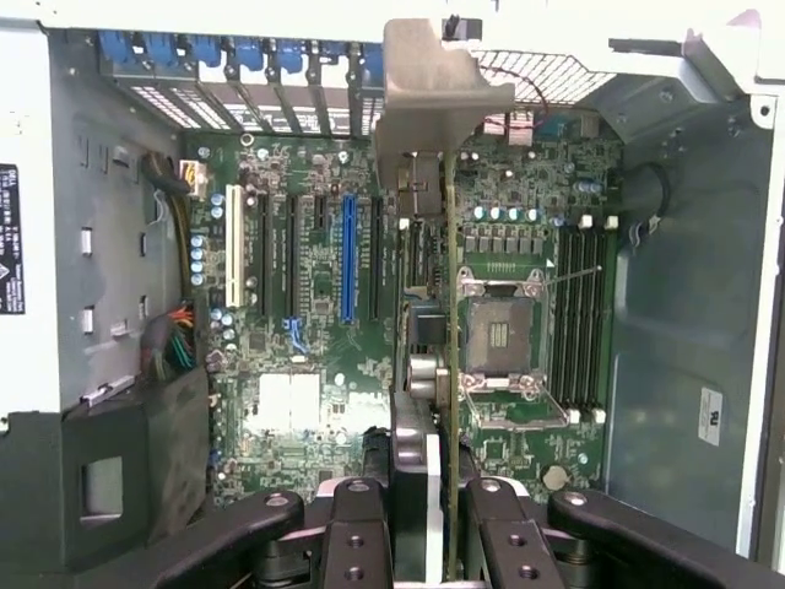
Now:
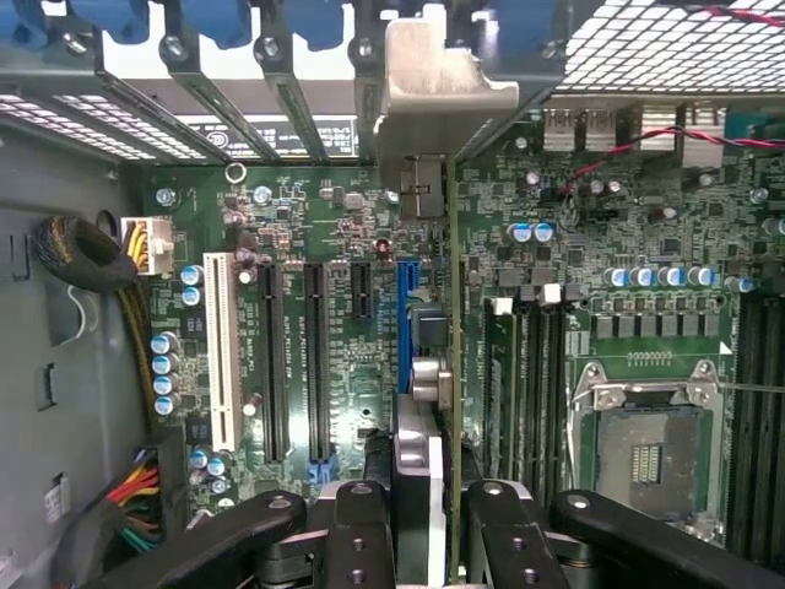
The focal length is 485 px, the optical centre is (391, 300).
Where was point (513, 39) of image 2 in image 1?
[374, 72]
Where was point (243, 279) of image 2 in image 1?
[249, 202]
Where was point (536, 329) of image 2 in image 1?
[428, 243]
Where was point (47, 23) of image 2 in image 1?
[178, 58]
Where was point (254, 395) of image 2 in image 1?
[252, 277]
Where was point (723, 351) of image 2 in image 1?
[548, 264]
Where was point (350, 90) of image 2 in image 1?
[308, 91]
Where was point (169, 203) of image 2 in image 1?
[206, 156]
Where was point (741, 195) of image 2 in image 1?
[559, 167]
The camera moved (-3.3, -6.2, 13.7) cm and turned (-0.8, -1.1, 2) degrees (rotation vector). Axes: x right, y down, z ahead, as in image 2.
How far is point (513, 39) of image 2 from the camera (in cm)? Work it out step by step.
In image 1: (374, 72)
Lens distortion: small
With the camera's turn undone = (374, 72) rotated by (0.8, 1.1, -2) degrees = (375, 64)
Shift in x = 375 − 513 = -138 px
Pixels from centre = 375 − 391 = -16 px
Depth = (focal length × move right − pixels from centre × move ahead) ÷ shift = (485 × (-3.3) − (-16) × 13.7) ÷ (-138) = (-1600.5 − (-219.2)) ÷ (-138) = -1381.3 ÷ (-138) = 10.0 cm
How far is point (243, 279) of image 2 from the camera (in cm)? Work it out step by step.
In image 1: (249, 202)
Lens distortion: small
With the camera's turn undone = (249, 202) rotated by (0.8, 1.1, -2) degrees = (255, 200)
Shift in y = 200 − 279 = -79 px
Pixels from centre = 200 − 300 = -100 px
Depth = (focal length × move down − pixels from centre × move ahead) ÷ shift = (485 × (-6.2) − (-100) × 13.7) ÷ (-79) = (-3007 − (-1370)) ÷ (-79) = -1637 ÷ (-79) = 20.7 cm
